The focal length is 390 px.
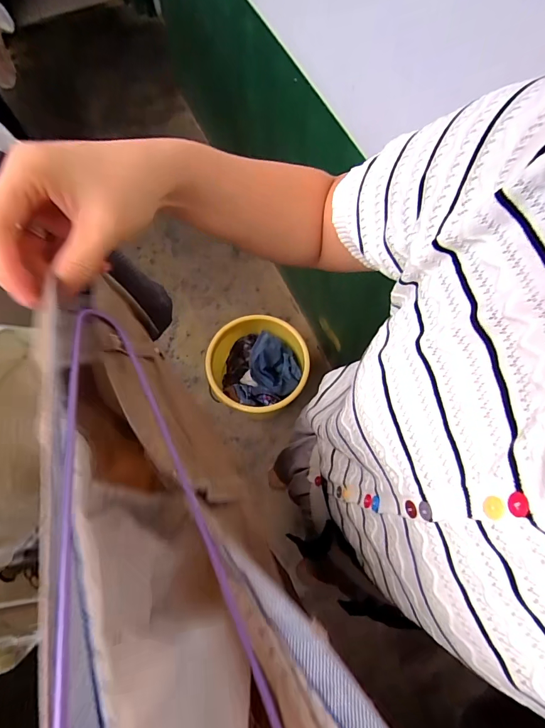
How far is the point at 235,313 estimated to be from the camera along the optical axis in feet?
5.72

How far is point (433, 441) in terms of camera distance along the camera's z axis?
0.25m

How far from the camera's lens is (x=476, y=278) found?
0.751 ft

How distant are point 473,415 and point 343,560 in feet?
1.08

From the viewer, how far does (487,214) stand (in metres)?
0.21

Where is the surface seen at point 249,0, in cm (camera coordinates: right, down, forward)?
(-5.5, -87.8, 94.0)

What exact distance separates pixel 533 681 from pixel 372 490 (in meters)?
0.16

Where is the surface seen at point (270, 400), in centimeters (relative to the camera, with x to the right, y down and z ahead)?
(-0.7, 12.0, 129.1)

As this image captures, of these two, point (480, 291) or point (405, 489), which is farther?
point (405, 489)

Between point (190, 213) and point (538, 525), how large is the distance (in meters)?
0.31

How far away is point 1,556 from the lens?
0.43 m

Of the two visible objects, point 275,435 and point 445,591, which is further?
point 275,435

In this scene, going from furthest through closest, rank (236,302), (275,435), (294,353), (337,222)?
(236,302) → (275,435) → (294,353) → (337,222)

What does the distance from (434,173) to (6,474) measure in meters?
0.45

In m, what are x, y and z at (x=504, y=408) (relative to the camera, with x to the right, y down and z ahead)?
(0.127, 0.025, 0.213)

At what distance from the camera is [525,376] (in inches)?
7.98

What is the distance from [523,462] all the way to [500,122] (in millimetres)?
186

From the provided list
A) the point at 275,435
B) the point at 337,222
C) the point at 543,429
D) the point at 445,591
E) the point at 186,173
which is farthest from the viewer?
the point at 275,435

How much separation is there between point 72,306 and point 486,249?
0.26 metres

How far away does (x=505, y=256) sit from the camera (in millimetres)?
215

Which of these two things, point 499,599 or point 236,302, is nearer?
point 499,599

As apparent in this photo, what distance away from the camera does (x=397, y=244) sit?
29.5 cm

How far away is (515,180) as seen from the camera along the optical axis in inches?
8.11
